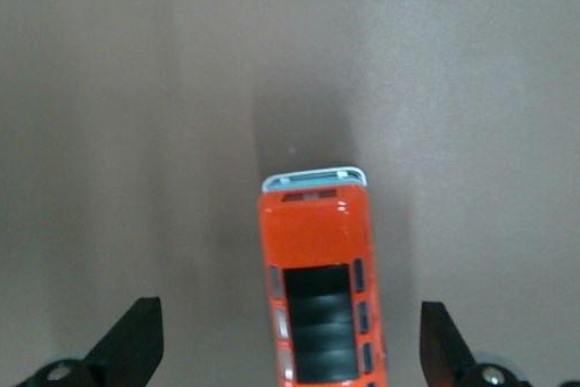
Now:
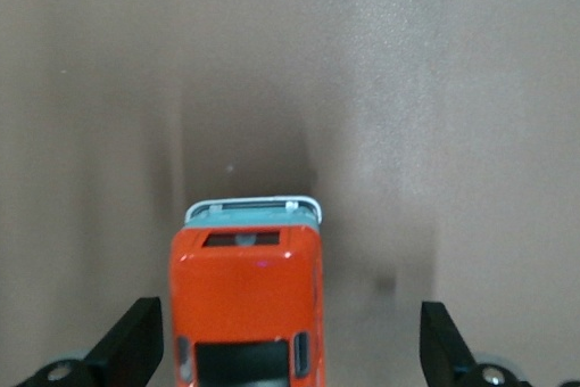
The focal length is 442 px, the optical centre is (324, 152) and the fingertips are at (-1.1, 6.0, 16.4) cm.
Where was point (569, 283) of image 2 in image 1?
[574, 226]
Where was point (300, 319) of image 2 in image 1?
[356, 248]
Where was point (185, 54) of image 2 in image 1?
[251, 64]
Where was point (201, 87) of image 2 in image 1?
[266, 89]
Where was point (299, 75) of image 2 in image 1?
[340, 74]
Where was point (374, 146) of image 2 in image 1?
[403, 124]
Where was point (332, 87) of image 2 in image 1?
[366, 80]
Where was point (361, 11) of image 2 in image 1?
[384, 20]
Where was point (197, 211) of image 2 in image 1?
[270, 183]
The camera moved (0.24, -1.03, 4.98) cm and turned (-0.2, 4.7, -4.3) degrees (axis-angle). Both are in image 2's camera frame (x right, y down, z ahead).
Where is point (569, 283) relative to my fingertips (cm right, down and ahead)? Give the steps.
Match in image 1: (574, 226)
Lens distortion: small
Corrected for the turn = (574, 226) rotated by (0.2, -4.7, 4.3) degrees = (522, 238)
Disparity in x = 522 - 569 = -47 px
Pixels from centre = 522 - 324 = 198 px
Depth = (focal length * move right - pixels from centre * move ahead) / disparity = (442 * 0.24 - 198 * 4.98) / (-47) = (106.08 - 986.04) / (-47) = -879.96 / (-47) = 18.7 cm
Right of the camera ~ 10.5 cm
Down from the camera ~ 5.7 cm
From the fingertips = (right, down, depth) - fingertips = (10.5, 5.7, 18.7) - (-1.1, 6.0, 16.4) = (11.6, -0.3, 2.3) cm
Is that point where the fingertips would close? no
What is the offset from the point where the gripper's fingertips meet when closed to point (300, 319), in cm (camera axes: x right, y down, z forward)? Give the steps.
Match in image 1: (356, 248)
Lens distortion: small
Corrected for the turn = (356, 248) rotated by (0.2, -4.7, 4.3) degrees = (313, 247)
Disparity in y = 247 - 319 = -72 px
Pixels from centre = 247 - 152 = 95 px
Depth = (focal length * move down - pixels from centre * move ahead) / disparity = (442 * (-1.03) - 95 * 4.98) / (-72) = (-455.26 - 473.1) / (-72) = -928.36 / (-72) = 12.9 cm
Right of the camera = (x - centre x) * depth / focal length = (300 - 324) * 12.9 / 442 = -0.7 cm
Down from the camera = (y - centre y) * depth / focal length = (319 - 152) * 12.9 / 442 = 4.9 cm
From the fingertips = (right, down, depth) - fingertips = (-0.7, 4.9, 12.9) - (-1.1, 6.0, 16.4) = (0.4, -1.1, -3.5) cm
Is that point where the fingertips would close? maybe
